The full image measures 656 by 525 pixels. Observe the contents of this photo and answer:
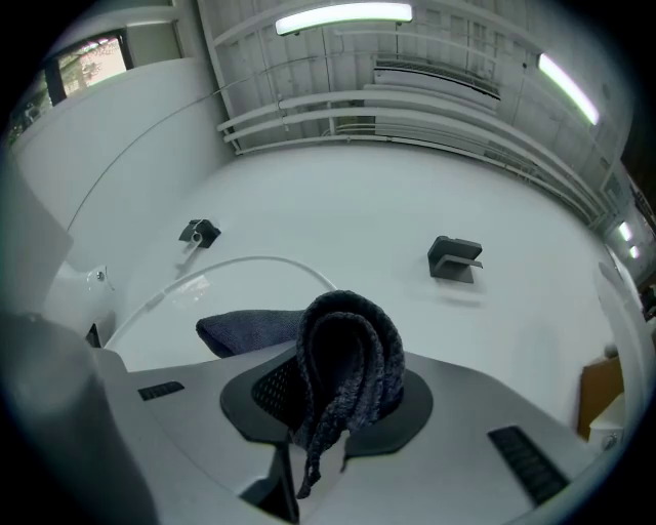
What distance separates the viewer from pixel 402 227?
582 millimetres

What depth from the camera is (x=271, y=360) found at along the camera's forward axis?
7.3 cm

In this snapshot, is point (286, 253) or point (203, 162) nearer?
point (286, 253)

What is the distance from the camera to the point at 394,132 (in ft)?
3.955

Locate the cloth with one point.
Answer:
(343, 359)

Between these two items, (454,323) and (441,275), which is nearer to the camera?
(454,323)

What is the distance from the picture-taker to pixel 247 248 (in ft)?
1.978

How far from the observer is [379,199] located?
0.710 meters

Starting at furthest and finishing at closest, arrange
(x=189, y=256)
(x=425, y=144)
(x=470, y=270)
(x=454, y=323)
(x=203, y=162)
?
1. (x=203, y=162)
2. (x=425, y=144)
3. (x=189, y=256)
4. (x=470, y=270)
5. (x=454, y=323)

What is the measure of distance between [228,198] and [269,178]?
0.328 m

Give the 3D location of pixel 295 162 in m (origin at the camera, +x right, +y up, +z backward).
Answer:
(-0.281, 0.857, -1.168)

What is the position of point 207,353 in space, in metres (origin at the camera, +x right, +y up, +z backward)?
(-0.367, -0.273, -0.359)

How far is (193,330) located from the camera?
0.404 m

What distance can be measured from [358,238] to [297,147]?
5.352 ft

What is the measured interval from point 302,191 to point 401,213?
1.784 ft

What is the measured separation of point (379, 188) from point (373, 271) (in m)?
0.547

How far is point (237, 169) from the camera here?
134.5 centimetres

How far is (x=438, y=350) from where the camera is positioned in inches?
12.44
